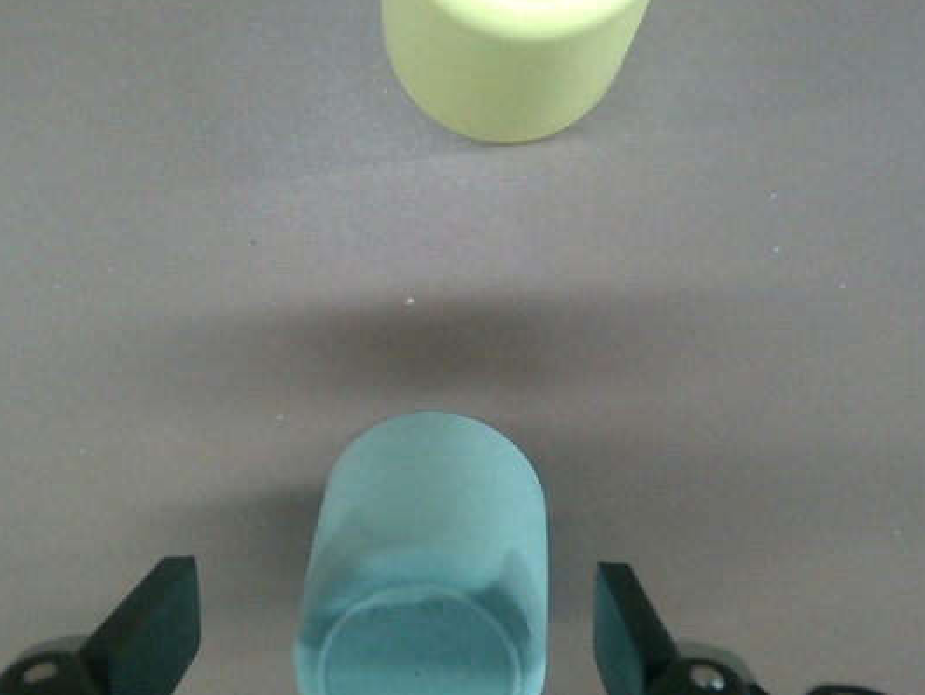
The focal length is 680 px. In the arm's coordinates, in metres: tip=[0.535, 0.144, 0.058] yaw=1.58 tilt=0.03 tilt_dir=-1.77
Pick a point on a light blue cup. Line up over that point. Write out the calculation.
Light blue cup: pixel (421, 645)
Where the gripper would land: (403, 578)
Gap right in the picture ≈ 0.006 m
Gap up in the picture ≈ -0.003 m
Picture right, in the arm's axes = (cos(yaw), sin(yaw)) = (cos(1.58), sin(1.58)) = (-0.009, 1.000)
Picture up, in the arm's axes = (-sin(yaw), cos(yaw)) = (-1.000, -0.009)
Move = gap right × picture right + gap up × picture up = 0.006 × (-0.009, 1.000) + (-0.003) × (-1.000, -0.009) = (0.003, 0.006) m
Goal = tip + move = (0.535, 0.144) + (0.003, 0.006) = (0.538, 0.150) m
Length of the move = √(0.003² + 0.006²) = 0.007 m
Lined up before the move (within 0.02 m)? 0.007 < 0.02, so yes
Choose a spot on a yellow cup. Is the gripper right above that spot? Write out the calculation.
Yellow cup: pixel (510, 7)
Where the gripper would land: (403, 578)
Gap right in the picture ≈ 0.025 m
Gap up in the picture ≈ 0.125 m
Picture right, in the arm's axes = (cos(yaw), sin(yaw)) = (cos(1.58), sin(1.58)) = (-0.009, 1.000)
Picture up, in the arm's axes = (-sin(yaw), cos(yaw)) = (-1.000, -0.009)
Move = gap right × picture right + gap up × picture up = 0.025 × (-0.009, 1.000) + 0.125 × (-1.000, -0.009) = (-0.125, 0.024) m
Goal = tip + move = (0.535, 0.144) + (-0.125, 0.024) = (0.410, 0.168) m
Length of the move = √((-0.125)² + 0.024²) = 0.127 m
Lined up (within 0.02 m)? 0.127 ≥ 0.02, so no
